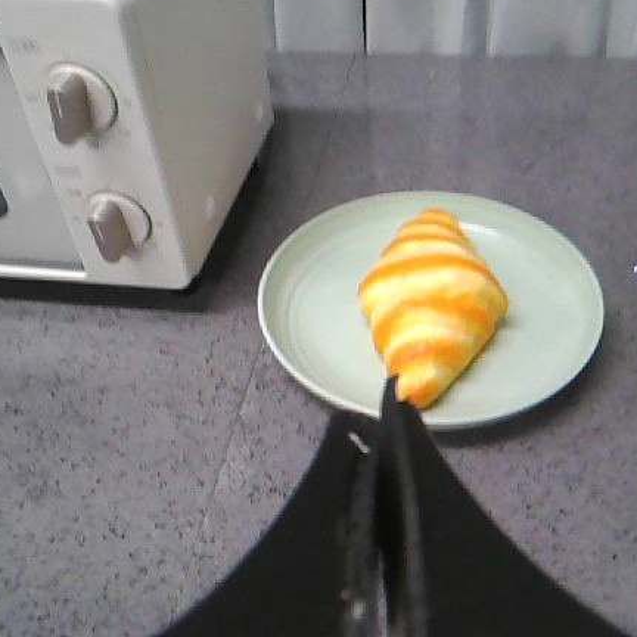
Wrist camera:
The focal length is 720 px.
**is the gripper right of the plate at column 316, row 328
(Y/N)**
Y.

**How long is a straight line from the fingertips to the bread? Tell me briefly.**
0.272 m.

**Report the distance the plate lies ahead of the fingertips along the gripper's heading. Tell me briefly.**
Roughly 0.292 m ahead of the tips.

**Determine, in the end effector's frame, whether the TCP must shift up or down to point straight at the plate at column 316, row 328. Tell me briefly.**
Move the gripper down.

